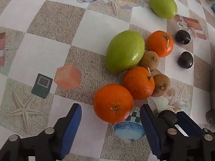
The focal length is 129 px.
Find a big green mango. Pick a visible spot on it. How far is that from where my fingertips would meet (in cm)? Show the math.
Where the fingertips would meet: pixel (109, 105), depth ≈ 13.1 cm
Big green mango: pixel (124, 50), depth ≈ 13.0 cm
Forward = object depth - fingertip depth = 13.0 - 13.1 = -0.1 cm
Right of the fingertips ≈ 1.6 cm
Down from the fingertips ≈ -5.6 cm
Distance = √(forward² + right² + down²) = √((-0.1)² + 1.6² + (-5.6)²) = 5.8 cm
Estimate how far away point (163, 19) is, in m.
0.199
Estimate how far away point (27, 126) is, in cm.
11.5
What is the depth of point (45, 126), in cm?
12.1
